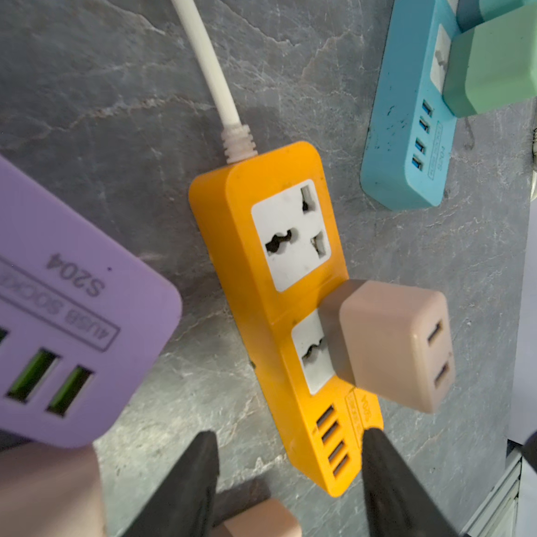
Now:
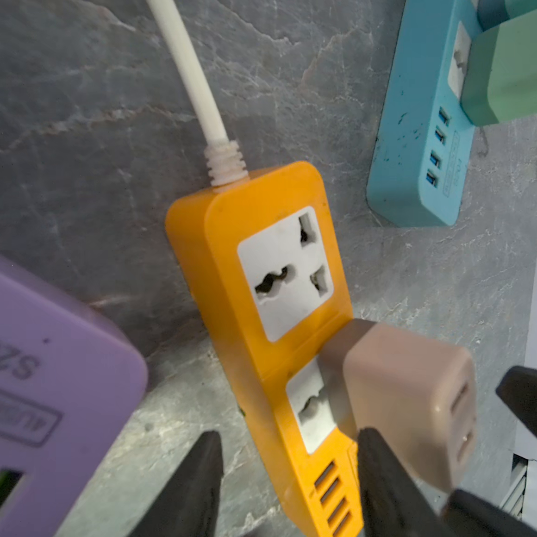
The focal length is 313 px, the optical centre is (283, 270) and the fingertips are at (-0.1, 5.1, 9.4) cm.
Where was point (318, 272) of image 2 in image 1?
[317, 237]
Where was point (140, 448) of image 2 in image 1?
[168, 386]
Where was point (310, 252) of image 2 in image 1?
[311, 218]
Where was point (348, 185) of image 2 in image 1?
[343, 170]
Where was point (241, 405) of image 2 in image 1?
[251, 358]
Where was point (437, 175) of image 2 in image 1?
[422, 160]
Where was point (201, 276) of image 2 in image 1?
[219, 236]
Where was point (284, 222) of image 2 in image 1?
[289, 191]
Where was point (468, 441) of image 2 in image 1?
[444, 372]
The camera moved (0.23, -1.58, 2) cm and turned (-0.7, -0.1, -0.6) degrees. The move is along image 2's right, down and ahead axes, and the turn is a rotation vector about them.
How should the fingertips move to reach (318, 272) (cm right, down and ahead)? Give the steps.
Match in image 1: (317, 237)
Lens distortion: small, but non-square pixels can throw off triangulation
Depth ≈ 11.8 cm
Right of the camera = (x - centre x) * depth / focal length = (318 - 283) * 11.8 / 313 = 1.3 cm
Down from the camera = (y - centre y) * depth / focal length = (272 - 270) * 11.8 / 313 = 0.1 cm
Offset = (right, down, depth) - fingertips = (1.3, 0.1, 11.8) - (-0.1, 5.1, 9.4) = (1.4, -5.0, 2.4) cm
If I closed now, would that point be between the fingertips? no
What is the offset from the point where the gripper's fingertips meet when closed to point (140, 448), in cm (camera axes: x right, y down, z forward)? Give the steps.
Match in image 1: (168, 386)
Lens distortion: small
With the camera's turn undone = (168, 386) rotated by (0.7, 0.1, 0.6) degrees = (168, 380)
Shift in y = 380 - 448 = -68 px
Pixels from centre = 380 - 270 = 110 px
Depth = (focal length * move down - pixels from centre * move ahead) / shift = (313 * (-1.58) - 110 * 2) / (-68) = (-494.54 - 220) / (-68) = -714.54 / (-68) = 10.5 cm
Right of the camera ≈ -4.8 cm
Down from the camera ≈ 5.6 cm
Offset = (right, down, depth) - fingertips = (-4.8, 5.6, 10.5) - (-0.1, 5.1, 9.4) = (-4.7, 0.5, 1.1) cm
If I closed now, would that point be between the fingertips? maybe
